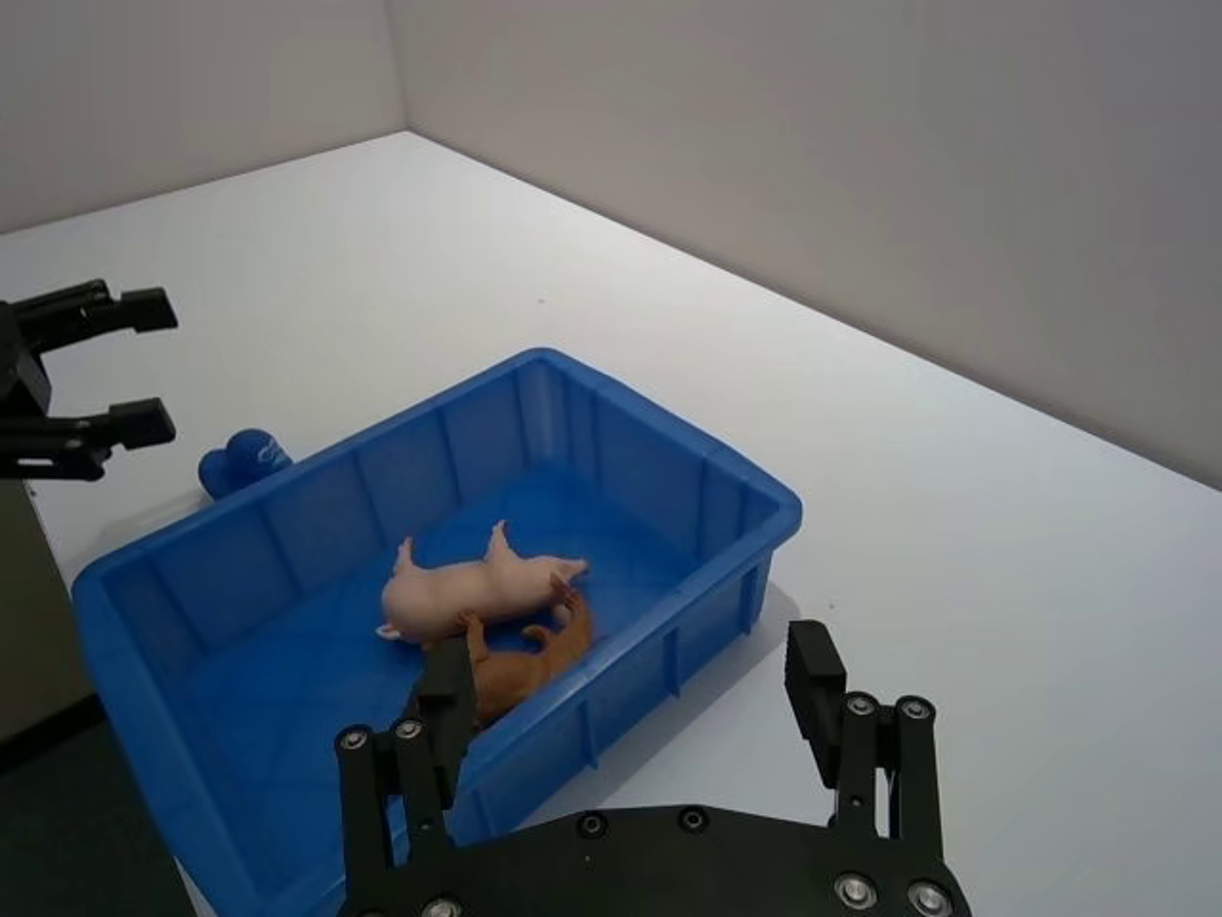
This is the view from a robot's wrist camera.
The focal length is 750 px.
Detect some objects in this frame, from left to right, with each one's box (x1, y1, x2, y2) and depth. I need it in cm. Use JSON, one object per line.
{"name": "blue plastic bin", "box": [73, 350, 802, 917], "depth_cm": 34.5}
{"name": "blue toy", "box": [199, 428, 292, 501], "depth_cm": 40.0}
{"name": "pink toy pig", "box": [376, 520, 588, 644], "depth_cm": 33.0}
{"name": "brown toy animal", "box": [462, 575, 594, 728], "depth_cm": 30.1}

